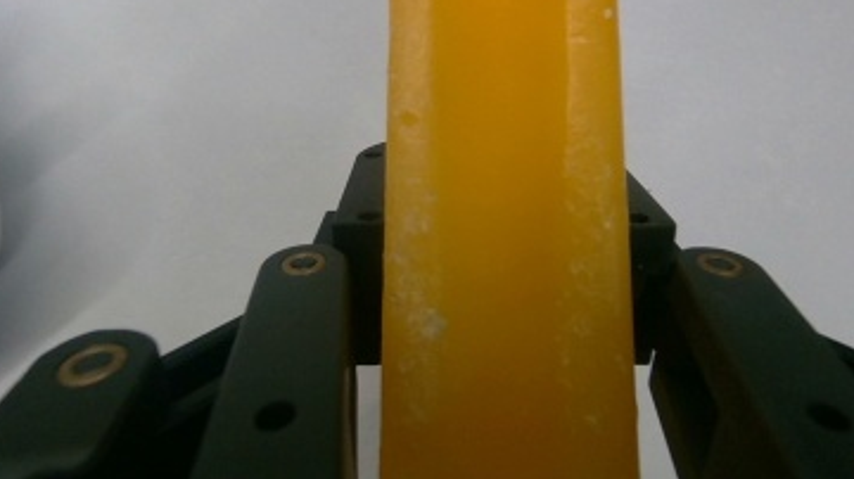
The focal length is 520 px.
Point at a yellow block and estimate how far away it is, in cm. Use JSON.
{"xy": [508, 406], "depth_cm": 6.9}
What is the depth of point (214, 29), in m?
0.192
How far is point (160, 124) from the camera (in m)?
0.182
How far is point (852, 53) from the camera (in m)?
0.219
